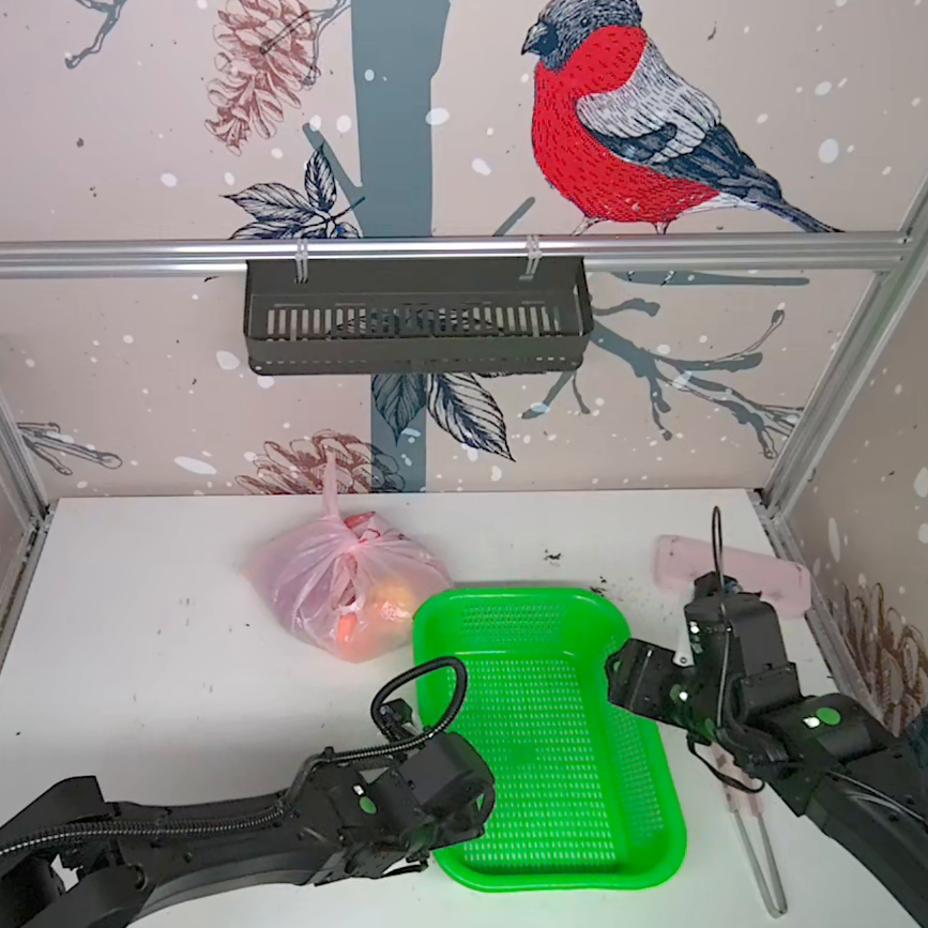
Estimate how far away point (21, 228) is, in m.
0.967
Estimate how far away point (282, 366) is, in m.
0.941
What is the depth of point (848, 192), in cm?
92.7
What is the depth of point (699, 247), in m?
0.949
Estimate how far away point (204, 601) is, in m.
1.120
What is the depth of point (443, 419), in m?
1.200
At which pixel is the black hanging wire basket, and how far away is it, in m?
(302, 316), 0.974 m
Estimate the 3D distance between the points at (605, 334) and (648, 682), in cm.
56.9
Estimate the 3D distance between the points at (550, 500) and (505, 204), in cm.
46.3
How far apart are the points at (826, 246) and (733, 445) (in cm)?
33.6
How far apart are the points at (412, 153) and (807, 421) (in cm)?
70.9
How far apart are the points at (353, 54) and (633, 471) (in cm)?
74.2
